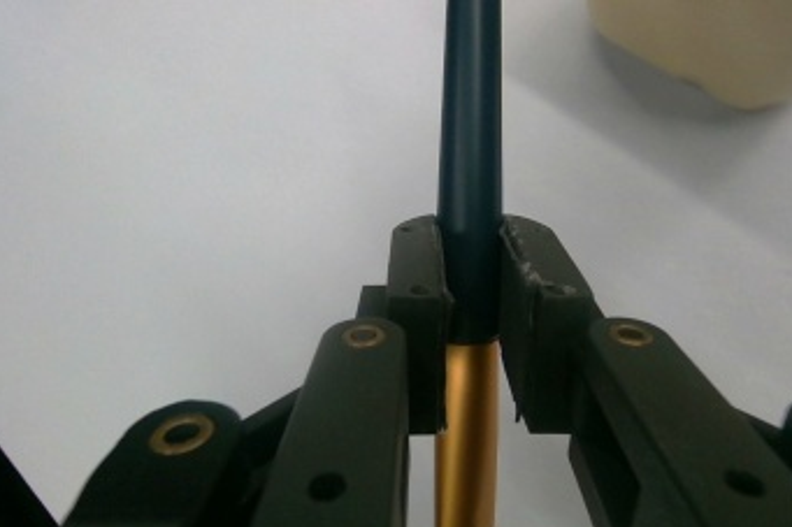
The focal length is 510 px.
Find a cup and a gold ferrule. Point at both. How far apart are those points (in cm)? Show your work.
Cup: at (739, 45), depth ~ 14.2 cm
Gold ferrule: at (468, 442), depth ~ 9.5 cm
Gap in the image plane ~ 12.5 cm
Depth gap = 14.2 - 9.5 = 4.7 cm
Total distance = sqrt(gap in the image plane**2 + depth gap**2) = sqrt(12.5**2 + 4.7**2) = 13.4 cm
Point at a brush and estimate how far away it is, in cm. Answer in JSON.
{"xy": [468, 233], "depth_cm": 9.0}
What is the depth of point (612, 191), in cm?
17.8
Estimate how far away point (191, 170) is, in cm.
22.6
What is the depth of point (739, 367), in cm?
15.8
